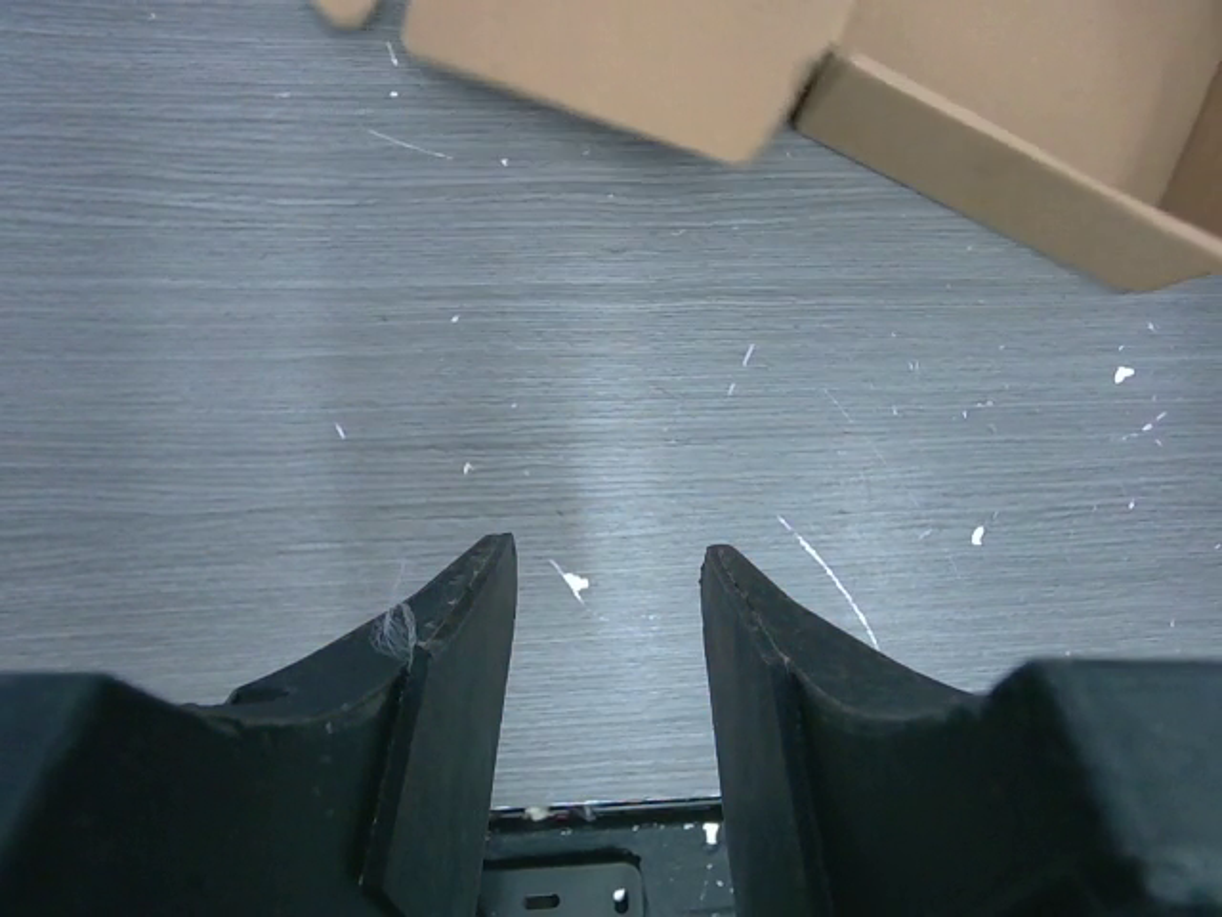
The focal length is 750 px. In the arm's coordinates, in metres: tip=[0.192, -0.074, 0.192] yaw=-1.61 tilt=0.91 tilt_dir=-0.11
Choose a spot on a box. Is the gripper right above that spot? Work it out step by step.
Box: at (1054, 119)
Where the gripper would land: (565, 510)
Gap right in the image ≈ 0.230 m
Gap up in the image ≈ 0.188 m
Image right, in the arm's axes = (cos(yaw), sin(yaw)) = (cos(-1.61), sin(-1.61)) = (-0.039, -0.999)
Image up, in the arm's axes = (-sin(yaw), cos(yaw)) = (0.999, -0.039)
Move = gap right * image right + gap up * image up = 0.230 * (-0.039, -0.999) + 0.188 * (0.999, -0.039) = (0.179, -0.237) m
New position = tip + move = (0.192, -0.074) + (0.179, -0.237) = (0.371, -0.311) m
Distance to move = sqrt(0.179^2 + (-0.237)^2) = 0.297 m
Lined up (within 0.02 m)? 0.297 >= 0.02, so no
